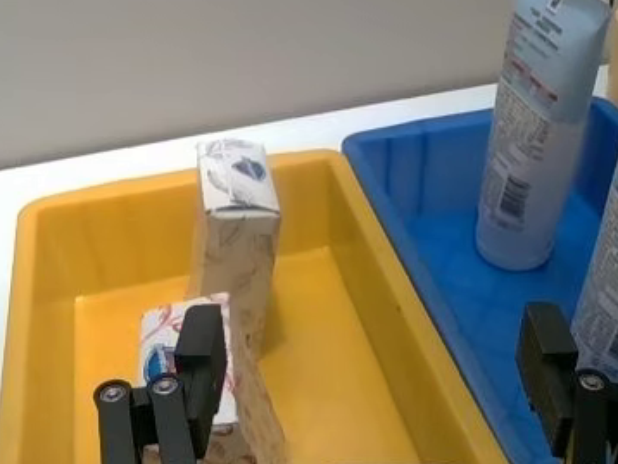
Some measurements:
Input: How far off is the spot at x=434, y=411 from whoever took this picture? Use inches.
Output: ~11.2 in
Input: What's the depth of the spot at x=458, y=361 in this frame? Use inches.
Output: ~11.1 in
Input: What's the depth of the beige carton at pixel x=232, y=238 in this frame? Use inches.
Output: ~12.5 in
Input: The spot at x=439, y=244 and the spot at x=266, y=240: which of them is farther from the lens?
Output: The spot at x=439, y=244
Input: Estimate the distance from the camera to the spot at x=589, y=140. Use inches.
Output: ~17.9 in
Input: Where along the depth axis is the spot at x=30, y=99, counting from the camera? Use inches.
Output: ~19.6 in
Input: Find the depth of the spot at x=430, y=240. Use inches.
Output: ~17.7 in
